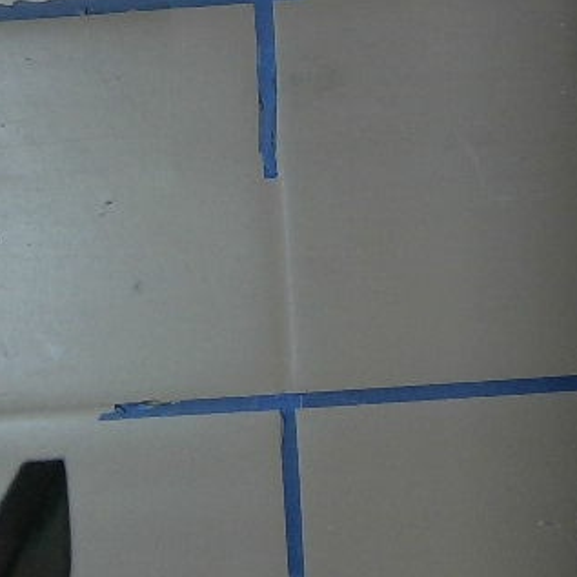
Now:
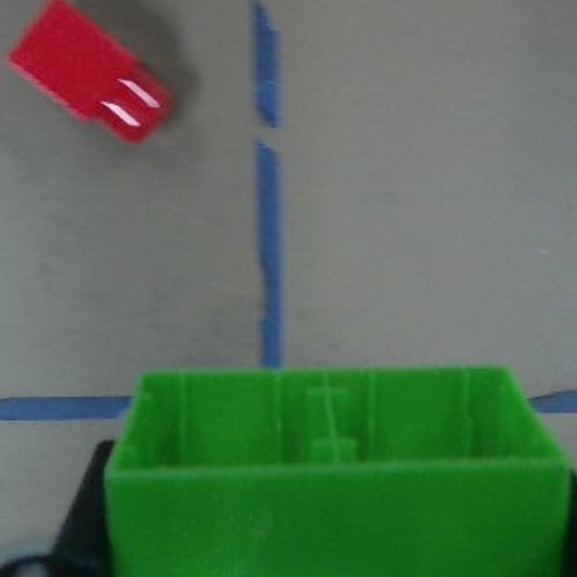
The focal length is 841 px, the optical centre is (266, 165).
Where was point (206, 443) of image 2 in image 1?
moved
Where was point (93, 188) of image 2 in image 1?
out of view
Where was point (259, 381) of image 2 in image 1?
moved
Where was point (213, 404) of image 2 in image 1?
moved
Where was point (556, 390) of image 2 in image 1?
out of view
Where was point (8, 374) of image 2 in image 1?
out of view
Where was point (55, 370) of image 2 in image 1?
out of view
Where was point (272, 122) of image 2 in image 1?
out of view
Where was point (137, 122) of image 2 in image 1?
out of view
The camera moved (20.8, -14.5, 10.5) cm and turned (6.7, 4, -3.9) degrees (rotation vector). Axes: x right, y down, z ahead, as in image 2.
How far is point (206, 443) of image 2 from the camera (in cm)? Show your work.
Same point in image 1: it moved, so can't triangulate
Depth by eye: about 14.0 cm
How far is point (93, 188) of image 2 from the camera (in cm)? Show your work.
Same point in image 1: out of view, so can't triangulate
Depth by eye: about 34.7 cm
